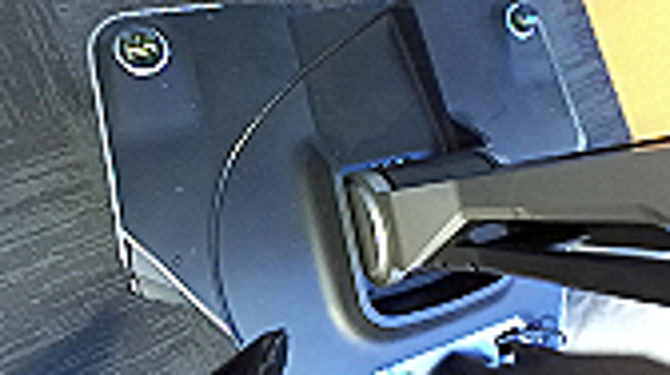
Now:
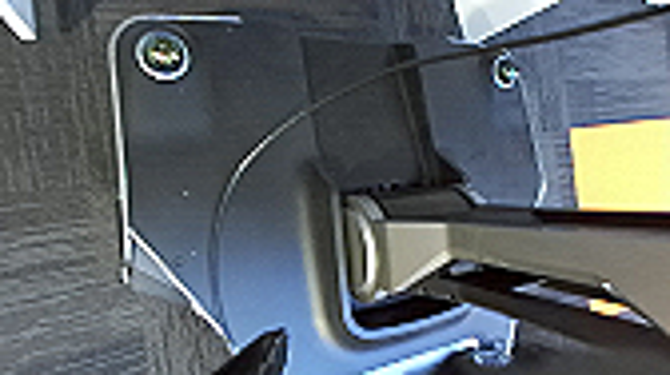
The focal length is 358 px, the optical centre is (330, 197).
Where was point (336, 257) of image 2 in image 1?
[345, 239]
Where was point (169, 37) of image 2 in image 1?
[146, 33]
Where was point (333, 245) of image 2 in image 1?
[340, 228]
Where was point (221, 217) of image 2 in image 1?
[218, 210]
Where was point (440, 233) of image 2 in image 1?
[451, 192]
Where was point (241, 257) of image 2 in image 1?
[243, 250]
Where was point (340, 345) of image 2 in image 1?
[363, 337]
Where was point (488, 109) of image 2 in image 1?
[506, 64]
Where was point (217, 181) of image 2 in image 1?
[210, 173]
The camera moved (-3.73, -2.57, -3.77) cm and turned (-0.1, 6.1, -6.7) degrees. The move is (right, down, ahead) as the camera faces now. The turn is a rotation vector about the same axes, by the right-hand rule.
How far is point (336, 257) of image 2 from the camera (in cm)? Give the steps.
In image 1: (345, 239)
Lens distortion: small
With the camera's turn undone = (345, 239) rotated by (0.1, -6.1, 6.7) degrees = (302, 238)
Shift in x = 302 - 336 = -34 px
Pixels from centre = 302 - 330 = -28 px
Depth = (focal length * move right - pixels from centre * move ahead) / shift = (358 * (-3.73) - (-28) * (-3.77)) / (-34) = (-1335.34 - 105.56) / (-34) = -1440.9 / (-34) = 42.4 cm
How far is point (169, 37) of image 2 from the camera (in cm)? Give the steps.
In image 1: (146, 33)
Lens distortion: small
With the camera's turn undone = (146, 33) rotated by (0.1, -6.1, 6.7) degrees = (117, -2)
Shift in x = 117 - 169 = -52 px
Pixels from centre = 117 - 330 = -213 px
Depth = (focal length * move right - pixels from centre * move ahead) / shift = (358 * (-3.73) - (-213) * (-3.77)) / (-52) = (-1335.34 - 803.01) / (-52) = -2138.35 / (-52) = 41.1 cm
